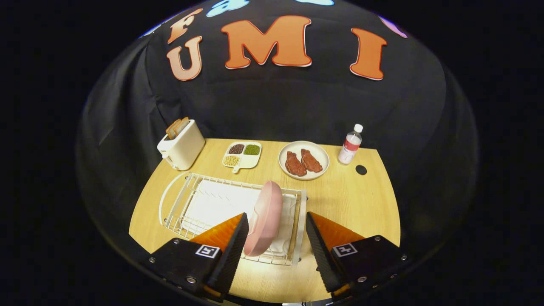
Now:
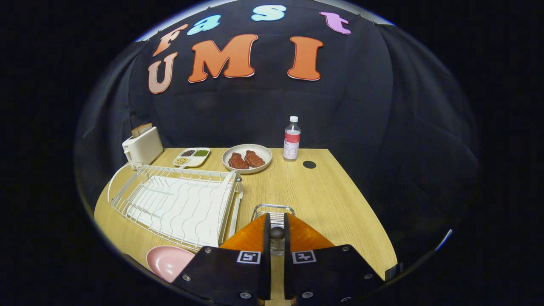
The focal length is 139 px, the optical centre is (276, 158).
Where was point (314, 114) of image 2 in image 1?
[372, 115]
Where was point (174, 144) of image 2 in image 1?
[214, 132]
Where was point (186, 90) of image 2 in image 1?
[224, 76]
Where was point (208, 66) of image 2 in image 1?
[250, 50]
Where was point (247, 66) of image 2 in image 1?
[302, 54]
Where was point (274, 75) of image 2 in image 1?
[334, 67]
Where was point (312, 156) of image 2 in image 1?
[363, 159]
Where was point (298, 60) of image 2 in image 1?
[362, 55]
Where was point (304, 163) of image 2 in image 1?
[356, 168]
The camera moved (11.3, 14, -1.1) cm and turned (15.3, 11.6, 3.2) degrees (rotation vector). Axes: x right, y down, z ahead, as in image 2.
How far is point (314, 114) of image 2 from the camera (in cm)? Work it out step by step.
Same point in image 1: (372, 115)
Lens distortion: too large to triangulate
Depth ~ 60.1 cm
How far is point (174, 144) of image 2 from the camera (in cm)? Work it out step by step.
Same point in image 1: (214, 132)
Lens distortion: too large to triangulate
Depth ~ 71.0 cm
